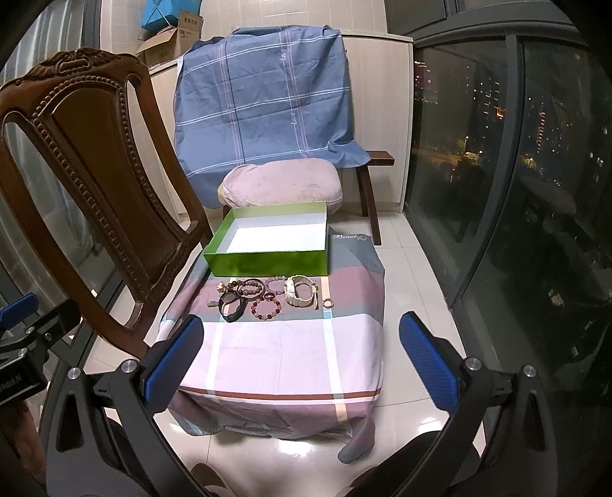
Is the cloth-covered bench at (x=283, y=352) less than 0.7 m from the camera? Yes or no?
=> Yes.
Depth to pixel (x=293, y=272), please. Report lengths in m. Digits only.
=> 0.505
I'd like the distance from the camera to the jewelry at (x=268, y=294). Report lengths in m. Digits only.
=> 0.479
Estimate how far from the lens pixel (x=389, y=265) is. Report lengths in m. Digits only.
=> 1.106
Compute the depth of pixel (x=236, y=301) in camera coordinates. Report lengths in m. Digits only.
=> 0.476
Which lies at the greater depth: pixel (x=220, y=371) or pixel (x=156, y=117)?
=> pixel (x=156, y=117)
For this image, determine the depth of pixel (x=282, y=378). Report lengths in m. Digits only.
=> 0.335
